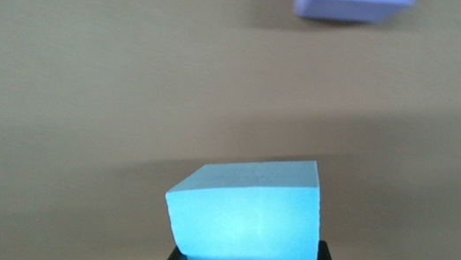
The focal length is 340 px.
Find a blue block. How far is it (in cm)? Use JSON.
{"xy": [245, 219], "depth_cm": 13.3}
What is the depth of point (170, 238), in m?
0.266
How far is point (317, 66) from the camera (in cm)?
25.3
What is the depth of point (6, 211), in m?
0.254
